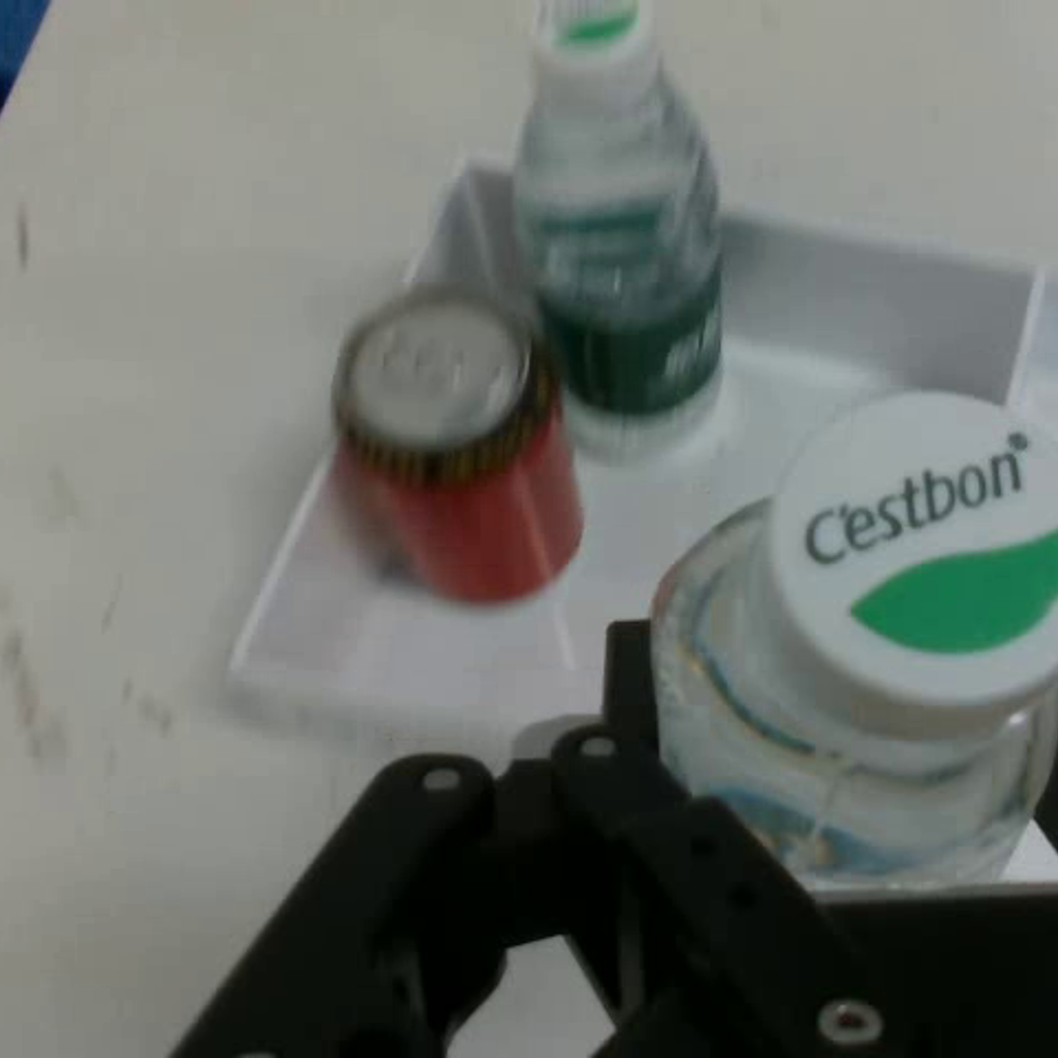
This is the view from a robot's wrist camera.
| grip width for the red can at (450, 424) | 59 mm |
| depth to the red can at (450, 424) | 361 mm |
